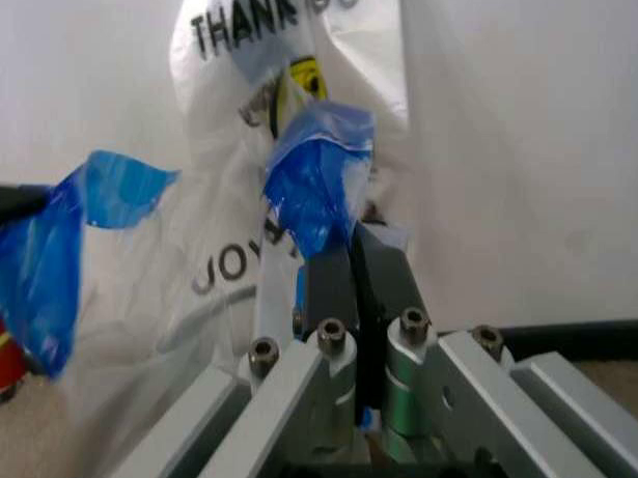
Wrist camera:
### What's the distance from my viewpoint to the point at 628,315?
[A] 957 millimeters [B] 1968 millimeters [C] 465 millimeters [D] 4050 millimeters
[C] 465 millimeters

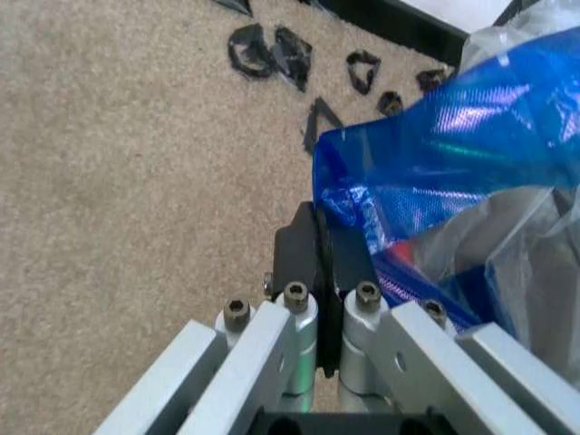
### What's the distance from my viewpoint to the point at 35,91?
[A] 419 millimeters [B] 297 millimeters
[B] 297 millimeters

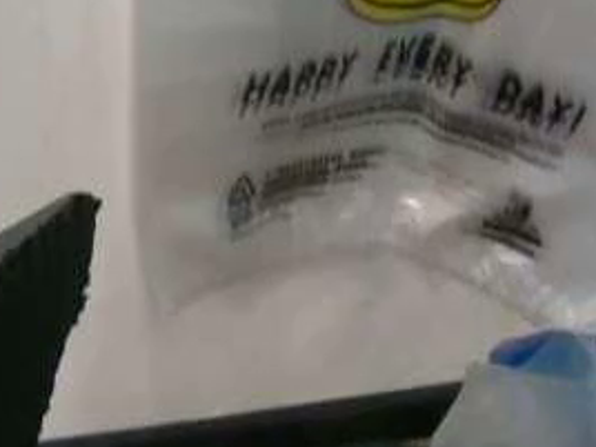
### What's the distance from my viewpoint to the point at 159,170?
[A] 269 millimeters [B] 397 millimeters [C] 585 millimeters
[B] 397 millimeters

